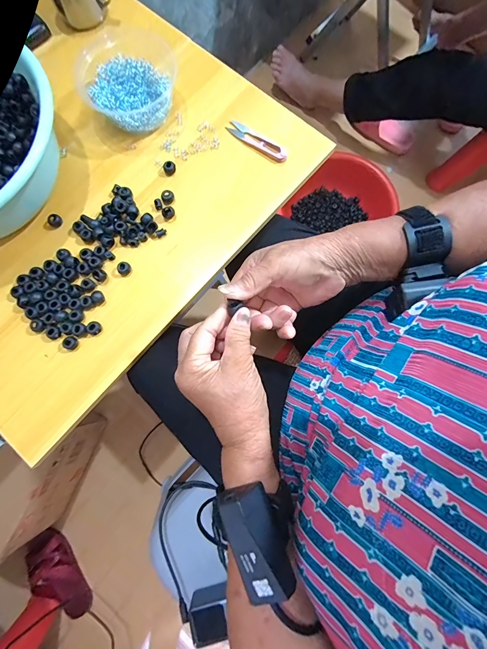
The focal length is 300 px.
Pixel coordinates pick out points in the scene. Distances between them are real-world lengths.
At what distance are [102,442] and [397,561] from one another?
0.855 m

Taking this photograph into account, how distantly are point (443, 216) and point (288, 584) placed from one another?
0.304 metres

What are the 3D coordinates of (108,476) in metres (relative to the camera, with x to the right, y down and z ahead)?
(-0.368, 0.414, 0.814)

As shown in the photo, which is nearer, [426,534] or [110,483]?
[426,534]

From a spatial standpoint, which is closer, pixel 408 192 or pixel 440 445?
pixel 440 445

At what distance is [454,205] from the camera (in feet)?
0.845

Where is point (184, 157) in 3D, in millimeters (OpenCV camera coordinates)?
(-87, -245, 438)

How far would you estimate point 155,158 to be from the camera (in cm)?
43.8

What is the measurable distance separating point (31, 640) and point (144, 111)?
3.493ft

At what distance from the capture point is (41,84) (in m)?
0.361

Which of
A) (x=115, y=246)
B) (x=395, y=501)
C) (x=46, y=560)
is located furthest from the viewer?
(x=46, y=560)

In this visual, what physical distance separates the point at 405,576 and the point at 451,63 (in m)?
0.948

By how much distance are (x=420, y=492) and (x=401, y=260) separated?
188 mm

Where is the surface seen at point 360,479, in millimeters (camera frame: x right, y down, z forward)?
(75, 99, 191)

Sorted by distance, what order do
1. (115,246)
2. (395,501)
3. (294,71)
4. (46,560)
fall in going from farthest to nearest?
(294,71), (46,560), (115,246), (395,501)

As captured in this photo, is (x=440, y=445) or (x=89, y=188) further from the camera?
(x=89, y=188)

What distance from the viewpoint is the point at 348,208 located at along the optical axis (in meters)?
0.947

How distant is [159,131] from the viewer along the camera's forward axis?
1.458 feet

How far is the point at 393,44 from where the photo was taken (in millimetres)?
1103

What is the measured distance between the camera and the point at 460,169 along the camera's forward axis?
881 mm

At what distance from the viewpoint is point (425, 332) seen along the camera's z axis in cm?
21.3

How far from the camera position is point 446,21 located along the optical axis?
3.235 feet

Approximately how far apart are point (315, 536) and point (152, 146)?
1.664 ft
